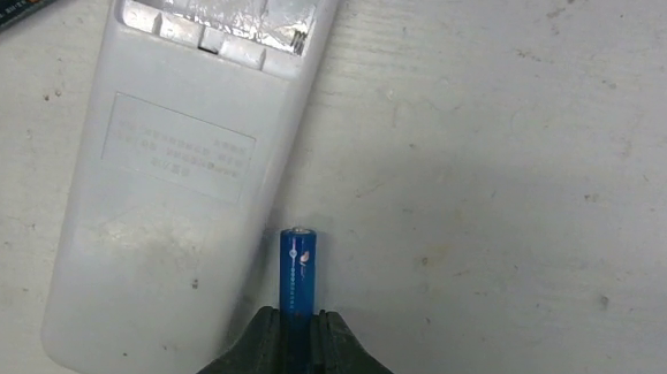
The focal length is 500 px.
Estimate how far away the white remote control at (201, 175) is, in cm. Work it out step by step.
Real size ≈ 5.2 cm
Endpoints: (83, 139), (273, 197)
Apparent size = sqrt((273 - 83)^2 + (197 - 139)^2) = 199 px
Depth = focal length * real size / apparent size = 500 * 5.2 / 199 = 13.1 cm
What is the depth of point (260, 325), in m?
0.126
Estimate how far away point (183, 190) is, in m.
0.132
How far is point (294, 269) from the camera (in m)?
0.140
